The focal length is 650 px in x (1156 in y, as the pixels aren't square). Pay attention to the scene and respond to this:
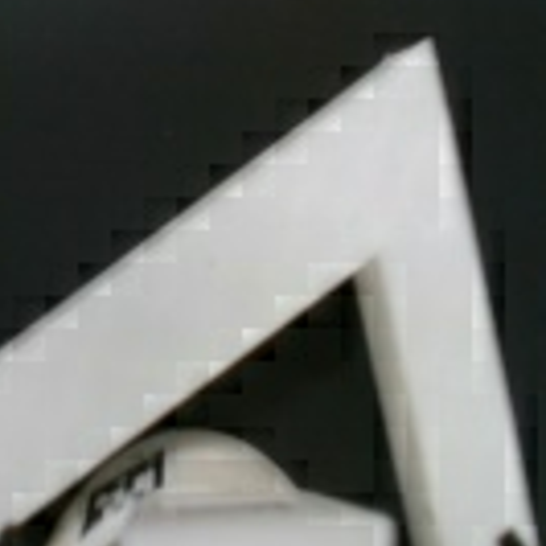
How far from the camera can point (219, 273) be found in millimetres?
142

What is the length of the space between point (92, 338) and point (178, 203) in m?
0.038

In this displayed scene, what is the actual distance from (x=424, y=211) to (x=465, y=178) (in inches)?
1.47

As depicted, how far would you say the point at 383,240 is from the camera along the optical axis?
0.482 ft

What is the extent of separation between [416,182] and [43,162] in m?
0.092

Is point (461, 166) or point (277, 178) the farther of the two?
point (461, 166)

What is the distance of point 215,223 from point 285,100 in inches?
1.55

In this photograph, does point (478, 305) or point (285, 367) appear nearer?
point (478, 305)

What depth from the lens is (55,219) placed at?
16.4cm

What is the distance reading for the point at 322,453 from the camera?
17.8 centimetres

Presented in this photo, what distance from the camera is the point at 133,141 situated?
166 mm

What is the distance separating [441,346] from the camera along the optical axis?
0.150 metres

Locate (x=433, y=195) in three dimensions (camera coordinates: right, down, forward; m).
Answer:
(0.035, -0.010, 0.148)

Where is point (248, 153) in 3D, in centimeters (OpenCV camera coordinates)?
(-0.6, -1.8, 17.1)

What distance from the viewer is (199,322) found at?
0.142 metres

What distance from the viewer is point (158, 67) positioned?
166 millimetres

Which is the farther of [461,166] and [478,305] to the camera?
[461,166]

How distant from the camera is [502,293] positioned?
7.21 inches

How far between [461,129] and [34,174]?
113mm

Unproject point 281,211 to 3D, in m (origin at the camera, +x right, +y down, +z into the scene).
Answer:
(0.002, -0.008, 0.143)

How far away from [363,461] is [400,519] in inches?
0.54
